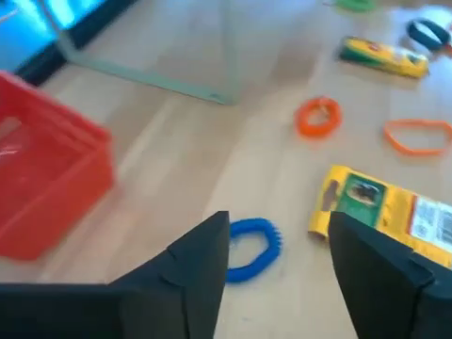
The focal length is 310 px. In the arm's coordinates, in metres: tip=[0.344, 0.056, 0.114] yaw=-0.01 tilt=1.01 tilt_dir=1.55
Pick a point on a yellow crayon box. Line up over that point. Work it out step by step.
Yellow crayon box: at (418, 220)
Where the gripper would land: (262, 312)
Offset right in the image ≈ 0.122 m
Offset up in the image ≈ 0.062 m
Image right, in the arm's axes = (cos(yaw), sin(yaw)) = (cos(-0.01), sin(-0.01)) = (1.000, -0.010)
Image up, in the arm's axes = (-sin(yaw), cos(yaw)) = (0.010, 1.000)
Move = offset right * image right + offset up * image up = 0.122 * (1.000, -0.010) + 0.062 * (0.010, 1.000) = (0.123, 0.061) m
Goal = tip + move = (0.344, 0.056) + (0.123, 0.061) = (0.467, 0.117) m
Distance to move = sqrt(0.123^2 + 0.061^2) = 0.137 m
Lined up to begin with (within 0.02 m)? 0.137 >= 0.02, so no
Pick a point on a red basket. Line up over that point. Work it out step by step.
Red basket: at (31, 173)
Where the gripper would land: (262, 312)
Offset right in the image ≈ -0.203 m
Offset up in the image ≈ 0.112 m
Image right, in the arm's axes = (cos(yaw), sin(yaw)) = (cos(-0.01), sin(-0.01)) = (1.000, -0.010)
Image up, in the arm's axes = (-sin(yaw), cos(yaw)) = (0.010, 1.000)
Move = offset right * image right + offset up * image up = -0.203 * (1.000, -0.010) + 0.112 * (0.010, 1.000) = (-0.202, 0.114) m
Goal = tip + move = (0.344, 0.056) + (-0.202, 0.114) = (0.142, 0.170) m
Distance to move = sqrt((-0.202)^2 + 0.114^2) = 0.232 m
Lined up to begin with (within 0.02 m)? 0.232 >= 0.02, so no
